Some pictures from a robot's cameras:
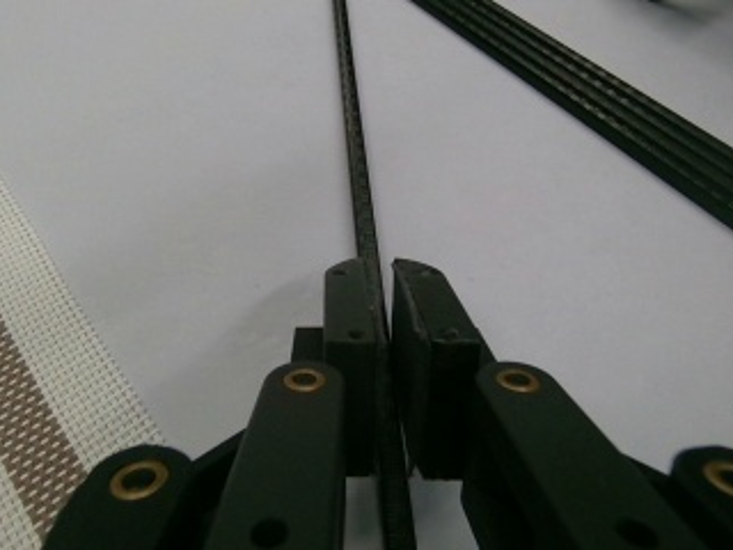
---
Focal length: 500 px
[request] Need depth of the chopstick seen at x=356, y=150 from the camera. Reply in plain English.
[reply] 0.140 metres.
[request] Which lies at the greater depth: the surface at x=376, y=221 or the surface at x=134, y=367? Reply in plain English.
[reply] The surface at x=376, y=221 is further.
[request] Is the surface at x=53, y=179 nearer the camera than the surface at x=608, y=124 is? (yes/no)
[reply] Yes
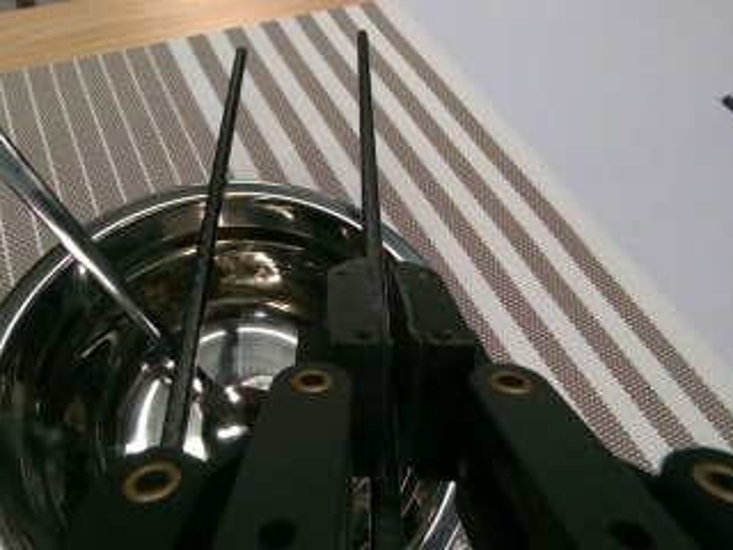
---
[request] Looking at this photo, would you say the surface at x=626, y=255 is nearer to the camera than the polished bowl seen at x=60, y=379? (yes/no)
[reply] No
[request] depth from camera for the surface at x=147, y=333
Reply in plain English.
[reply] 0.154 metres, roughly.
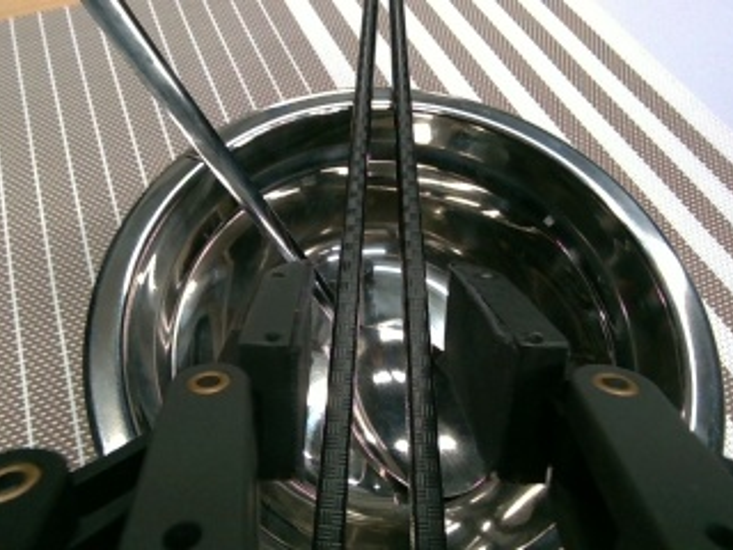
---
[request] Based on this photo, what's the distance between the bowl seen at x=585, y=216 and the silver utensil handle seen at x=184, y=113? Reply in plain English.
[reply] Looks like 0.108 metres.
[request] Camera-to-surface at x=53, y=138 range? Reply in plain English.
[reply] About 0.193 metres.
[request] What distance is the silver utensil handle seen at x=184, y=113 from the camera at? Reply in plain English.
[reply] Around 0.124 metres.
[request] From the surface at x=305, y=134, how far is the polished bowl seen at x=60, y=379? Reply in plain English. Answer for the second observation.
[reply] My estimate is 0.164 metres.
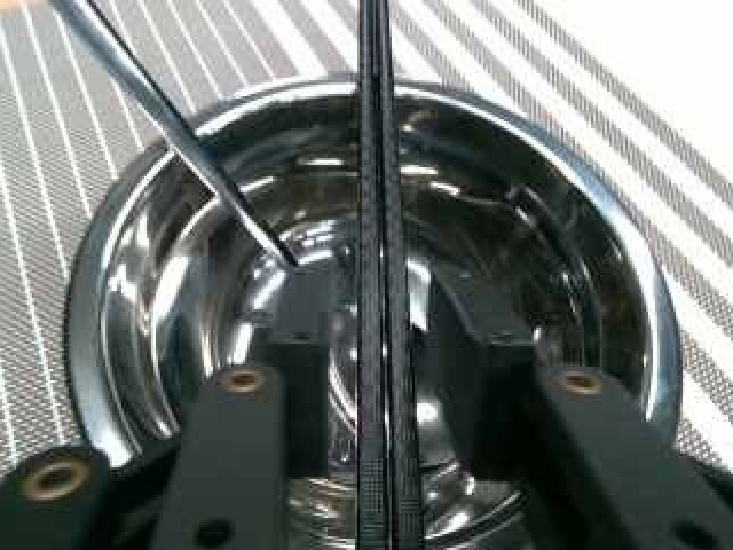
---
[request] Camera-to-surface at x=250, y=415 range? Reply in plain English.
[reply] Close to 0.063 metres.
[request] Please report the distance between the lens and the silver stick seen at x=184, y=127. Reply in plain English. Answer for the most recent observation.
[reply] Looks like 0.127 metres.
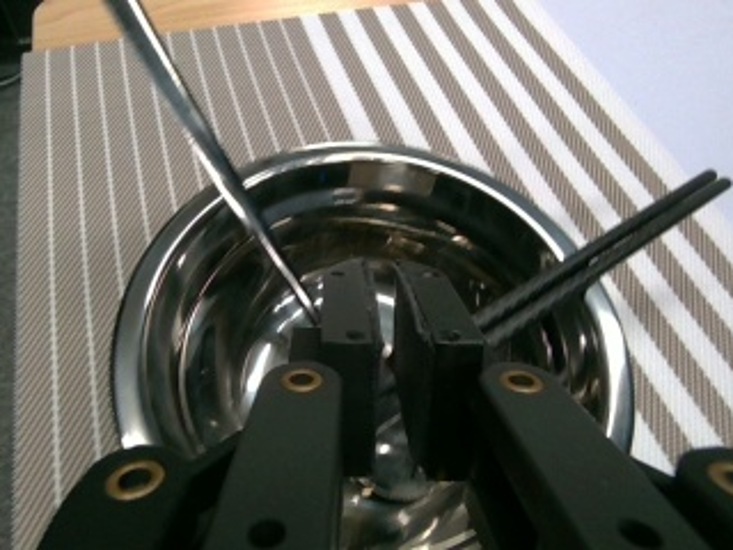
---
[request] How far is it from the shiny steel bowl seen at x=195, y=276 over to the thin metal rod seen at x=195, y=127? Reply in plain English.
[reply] The distance is about 0.046 metres.
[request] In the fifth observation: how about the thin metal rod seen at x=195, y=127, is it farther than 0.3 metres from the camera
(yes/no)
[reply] No
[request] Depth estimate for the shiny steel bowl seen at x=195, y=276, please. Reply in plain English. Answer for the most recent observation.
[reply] Depth: 0.149 metres.
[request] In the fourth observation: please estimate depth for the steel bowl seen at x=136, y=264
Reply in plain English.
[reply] The steel bowl seen at x=136, y=264 sits about 0.118 metres away.
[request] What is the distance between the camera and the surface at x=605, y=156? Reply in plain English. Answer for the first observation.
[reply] 0.148 metres, roughly.
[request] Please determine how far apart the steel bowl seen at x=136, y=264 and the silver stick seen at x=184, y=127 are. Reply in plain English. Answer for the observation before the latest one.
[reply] Close to 0.038 metres.
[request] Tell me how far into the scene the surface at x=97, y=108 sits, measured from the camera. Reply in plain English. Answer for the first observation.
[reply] Looks like 0.140 metres.
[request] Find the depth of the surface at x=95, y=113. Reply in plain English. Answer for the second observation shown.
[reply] Its depth is about 0.243 metres.
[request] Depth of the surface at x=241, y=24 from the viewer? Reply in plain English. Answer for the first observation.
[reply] Depth: 0.164 metres.
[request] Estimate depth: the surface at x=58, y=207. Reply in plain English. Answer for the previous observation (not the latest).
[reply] I'd say 0.176 metres.
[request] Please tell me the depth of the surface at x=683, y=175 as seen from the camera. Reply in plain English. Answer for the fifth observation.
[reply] Approximately 0.251 metres.
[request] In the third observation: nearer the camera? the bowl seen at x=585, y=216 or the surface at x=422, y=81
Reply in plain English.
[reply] The bowl seen at x=585, y=216 is nearer.
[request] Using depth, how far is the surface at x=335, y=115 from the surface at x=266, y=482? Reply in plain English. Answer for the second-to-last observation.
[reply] Estimated: 0.117 metres.
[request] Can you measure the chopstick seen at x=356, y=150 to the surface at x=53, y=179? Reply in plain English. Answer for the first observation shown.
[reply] Around 0.081 metres.
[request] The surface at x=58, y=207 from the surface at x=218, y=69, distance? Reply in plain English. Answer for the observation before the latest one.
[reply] Roughly 0.092 metres in a straight line.
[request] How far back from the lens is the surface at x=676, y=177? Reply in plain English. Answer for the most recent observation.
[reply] I'd say 0.250 metres.
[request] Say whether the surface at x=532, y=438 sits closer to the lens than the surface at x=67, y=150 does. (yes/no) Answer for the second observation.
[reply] Yes
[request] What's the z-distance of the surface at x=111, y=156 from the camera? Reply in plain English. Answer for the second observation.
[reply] About 0.231 metres.
